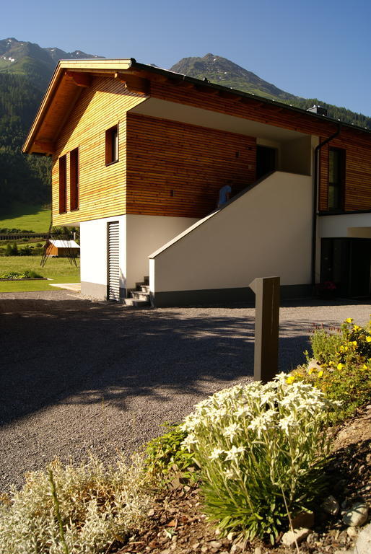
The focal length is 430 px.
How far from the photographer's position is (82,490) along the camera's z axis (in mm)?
2758

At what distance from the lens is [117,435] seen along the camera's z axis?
396 centimetres

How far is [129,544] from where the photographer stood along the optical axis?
7.77 feet

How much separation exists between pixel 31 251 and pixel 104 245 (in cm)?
3141

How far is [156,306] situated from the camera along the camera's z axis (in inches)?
471

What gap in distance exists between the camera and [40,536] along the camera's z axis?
2.27 m

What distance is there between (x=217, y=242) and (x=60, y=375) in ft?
25.8

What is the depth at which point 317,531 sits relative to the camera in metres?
2.18

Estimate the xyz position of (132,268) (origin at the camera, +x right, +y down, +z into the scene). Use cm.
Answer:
(-161, -25, 1295)

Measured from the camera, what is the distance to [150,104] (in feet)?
39.2

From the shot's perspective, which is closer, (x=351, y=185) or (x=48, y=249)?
(x=351, y=185)

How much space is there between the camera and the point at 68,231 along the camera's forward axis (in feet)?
152

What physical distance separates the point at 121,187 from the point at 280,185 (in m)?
5.41

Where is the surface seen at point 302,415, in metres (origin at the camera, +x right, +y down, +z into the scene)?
(0.65, 0.77, 2.38)

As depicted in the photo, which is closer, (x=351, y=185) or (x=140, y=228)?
(x=140, y=228)

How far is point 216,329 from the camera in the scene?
891cm

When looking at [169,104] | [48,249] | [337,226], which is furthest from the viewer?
[48,249]

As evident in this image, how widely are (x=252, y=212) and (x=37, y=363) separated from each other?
906 centimetres

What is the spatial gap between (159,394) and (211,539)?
110 inches

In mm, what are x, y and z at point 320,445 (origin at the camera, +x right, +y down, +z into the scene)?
(757, 943, 2393)

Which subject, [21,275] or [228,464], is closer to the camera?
[228,464]

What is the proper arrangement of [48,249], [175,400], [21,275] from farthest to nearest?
[48,249] → [21,275] → [175,400]

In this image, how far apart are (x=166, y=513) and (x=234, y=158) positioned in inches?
540
